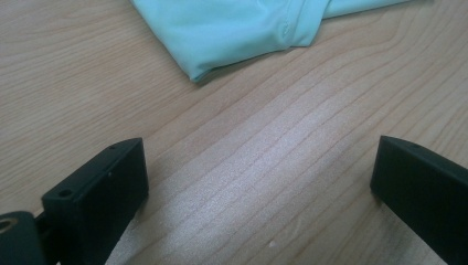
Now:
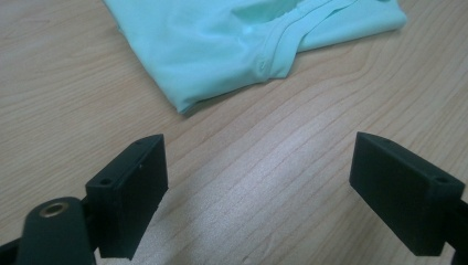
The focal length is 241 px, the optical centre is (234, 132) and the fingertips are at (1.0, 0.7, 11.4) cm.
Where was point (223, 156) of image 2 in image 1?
[242, 129]
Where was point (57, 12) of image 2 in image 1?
out of view
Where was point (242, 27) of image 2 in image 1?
out of view
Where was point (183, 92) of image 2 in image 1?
[197, 57]
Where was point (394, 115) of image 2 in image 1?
[430, 89]
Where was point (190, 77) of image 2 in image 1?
[205, 40]
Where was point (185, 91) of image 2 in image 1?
[199, 56]
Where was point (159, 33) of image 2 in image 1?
out of view
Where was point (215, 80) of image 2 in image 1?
[233, 45]
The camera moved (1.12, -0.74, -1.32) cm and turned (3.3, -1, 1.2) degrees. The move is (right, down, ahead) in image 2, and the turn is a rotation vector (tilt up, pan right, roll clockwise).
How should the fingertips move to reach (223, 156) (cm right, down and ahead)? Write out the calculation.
In image 1: (242, 129)
Lens distortion: small
Without the rotation = (242, 129) rotated by (-3.3, 1, -1.2) degrees = (246, 143)
Disparity in x = 246 − 223 = 23 px
Pixels from centre = 246 − 234 = 12 px
Depth = (focal length × move right − pixels from centre × move ahead) ÷ disparity = (241 × 1.12 − 12 × (-1.32)) ÷ 23 = (269.92 − (-15.84)) ÷ 23 = 285.76 ÷ 23 = 12.4 cm
Right of the camera = (x − centre x) × depth ÷ focal length = (223 − 234) × 12.4 ÷ 241 = -0.6 cm
Down from the camera = (y − centre y) × depth ÷ focal length = (156 − 132) × 12.4 ÷ 241 = 1.2 cm
Offset = (right, down, depth) − fingertips = (-0.6, 1.2, 12.4) − (1.0, 0.7, 11.4) = (-1.6, 0.5, 1.0) cm
Would closing now pinch that exact spot? maybe
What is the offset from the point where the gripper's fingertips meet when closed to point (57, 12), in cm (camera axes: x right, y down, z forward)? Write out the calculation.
In image 1: out of view, so can't triangulate
Depth by eye ≈ 18.9 cm
Right of the camera = (x − centre x) × depth ÷ focal length = (57 − 234) × 18.9 ÷ 241 = -13.9 cm
Down from the camera = (y − centre y) × depth ÷ focal length = (12 − 132) × 18.9 ÷ 241 = -9.4 cm
Offset = (right, down, depth) − fingertips = (-13.9, -9.4, 18.9) − (1.0, 0.7, 11.4) = (-14.9, -10.1, 7.5) cm
Would closing now pinch that exact spot? no
